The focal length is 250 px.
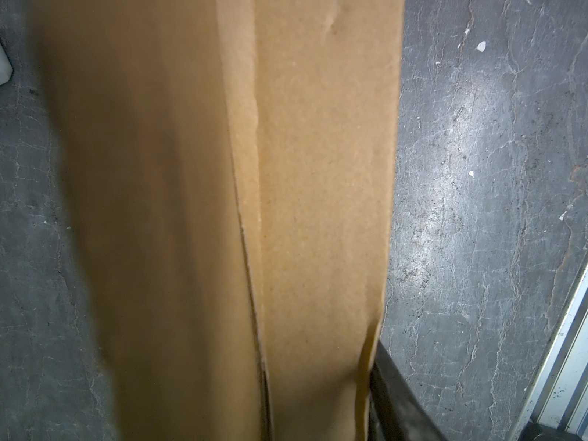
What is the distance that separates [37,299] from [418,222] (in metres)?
0.396

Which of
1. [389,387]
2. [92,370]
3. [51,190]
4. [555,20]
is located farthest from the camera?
[92,370]

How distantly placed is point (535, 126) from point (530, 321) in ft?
0.566

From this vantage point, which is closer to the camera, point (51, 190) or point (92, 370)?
point (51, 190)

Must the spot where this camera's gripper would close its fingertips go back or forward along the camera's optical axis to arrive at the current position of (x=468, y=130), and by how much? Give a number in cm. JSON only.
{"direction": "forward", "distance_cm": 10.5}

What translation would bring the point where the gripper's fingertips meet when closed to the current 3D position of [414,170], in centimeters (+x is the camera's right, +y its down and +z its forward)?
(10.2, -8.9, 11.7)

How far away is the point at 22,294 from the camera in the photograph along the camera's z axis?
289mm

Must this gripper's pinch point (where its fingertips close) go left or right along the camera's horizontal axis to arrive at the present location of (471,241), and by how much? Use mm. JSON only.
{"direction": "right", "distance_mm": 159}

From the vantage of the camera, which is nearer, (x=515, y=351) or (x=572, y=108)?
(x=572, y=108)

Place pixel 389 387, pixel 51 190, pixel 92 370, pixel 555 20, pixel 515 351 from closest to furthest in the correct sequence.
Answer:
pixel 389 387, pixel 555 20, pixel 515 351, pixel 51 190, pixel 92 370

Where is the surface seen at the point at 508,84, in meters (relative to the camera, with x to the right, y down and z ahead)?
(0.184, -0.109, 0.191)

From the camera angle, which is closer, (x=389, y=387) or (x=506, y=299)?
(x=389, y=387)

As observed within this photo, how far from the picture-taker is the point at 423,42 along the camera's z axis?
19.3 cm

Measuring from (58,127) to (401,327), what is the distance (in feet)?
1.222

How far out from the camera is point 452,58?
0.632 feet

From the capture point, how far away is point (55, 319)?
0.951 feet

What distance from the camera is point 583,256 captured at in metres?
0.208

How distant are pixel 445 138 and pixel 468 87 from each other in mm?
43

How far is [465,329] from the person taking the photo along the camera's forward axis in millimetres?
235

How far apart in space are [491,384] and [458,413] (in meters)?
0.045

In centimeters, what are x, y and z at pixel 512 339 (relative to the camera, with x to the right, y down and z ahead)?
(21.6, 11.0, 23.1)

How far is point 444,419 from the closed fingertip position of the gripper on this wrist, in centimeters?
26.7

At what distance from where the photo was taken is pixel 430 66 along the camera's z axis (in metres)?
0.196

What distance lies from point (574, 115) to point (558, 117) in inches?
0.52

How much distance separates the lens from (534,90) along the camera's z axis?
0.189 m

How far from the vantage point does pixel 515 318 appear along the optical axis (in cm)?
22.7

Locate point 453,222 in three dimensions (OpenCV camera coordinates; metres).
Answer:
(0.149, 0.002, 0.218)
